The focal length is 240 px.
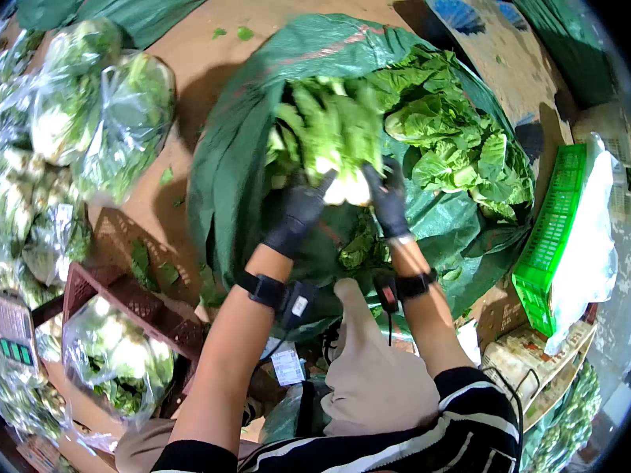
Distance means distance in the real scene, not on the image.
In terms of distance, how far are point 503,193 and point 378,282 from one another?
1.530ft

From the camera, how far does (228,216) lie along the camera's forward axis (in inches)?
13.01

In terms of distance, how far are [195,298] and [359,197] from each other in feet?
1.60

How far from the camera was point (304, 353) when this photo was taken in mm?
631

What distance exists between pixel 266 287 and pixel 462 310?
562 millimetres

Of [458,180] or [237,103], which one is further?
[458,180]

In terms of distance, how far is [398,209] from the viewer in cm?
36.0

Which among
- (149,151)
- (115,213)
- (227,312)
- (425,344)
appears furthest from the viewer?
(115,213)

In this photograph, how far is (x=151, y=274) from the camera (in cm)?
53.9

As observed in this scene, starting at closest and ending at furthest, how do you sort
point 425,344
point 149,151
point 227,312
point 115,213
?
1. point 227,312
2. point 425,344
3. point 149,151
4. point 115,213

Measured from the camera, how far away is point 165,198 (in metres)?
0.51

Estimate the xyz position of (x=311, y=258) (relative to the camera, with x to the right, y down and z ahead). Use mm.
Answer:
(-9, 50, 549)

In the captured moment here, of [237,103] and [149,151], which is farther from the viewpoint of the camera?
[149,151]

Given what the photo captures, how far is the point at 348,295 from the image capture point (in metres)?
0.36

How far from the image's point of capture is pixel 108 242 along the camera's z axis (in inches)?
19.81

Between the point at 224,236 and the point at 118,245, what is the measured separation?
0.45m

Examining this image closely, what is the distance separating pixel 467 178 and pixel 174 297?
2.697 feet

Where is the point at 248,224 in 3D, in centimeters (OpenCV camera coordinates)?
(-10.3, -1.9, 36.2)

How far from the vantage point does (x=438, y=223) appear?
61.1 cm

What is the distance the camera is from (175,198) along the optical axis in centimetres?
51.2

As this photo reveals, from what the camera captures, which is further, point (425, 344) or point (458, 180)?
point (458, 180)

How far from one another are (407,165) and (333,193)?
11.45 inches

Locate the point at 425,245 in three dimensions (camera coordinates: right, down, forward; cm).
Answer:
(30.8, 2.3, 62.7)
